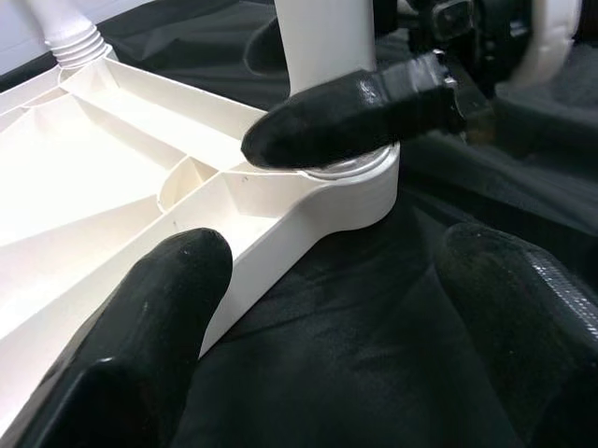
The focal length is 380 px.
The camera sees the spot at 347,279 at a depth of 17.5 cm.
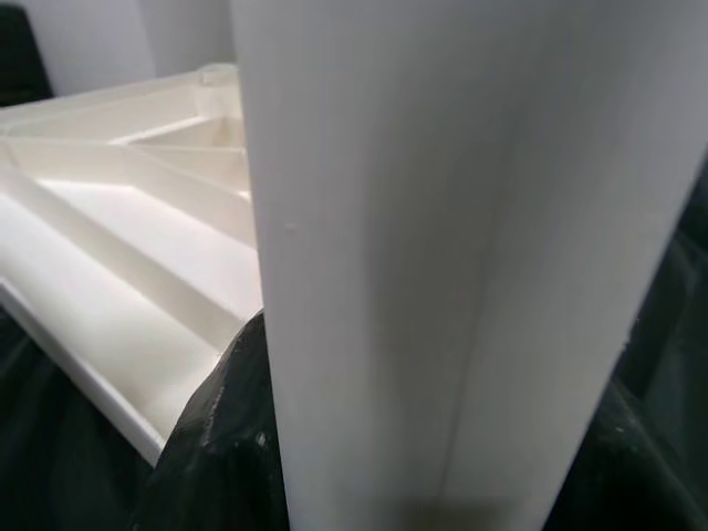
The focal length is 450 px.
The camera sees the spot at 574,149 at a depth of 4.8 cm.
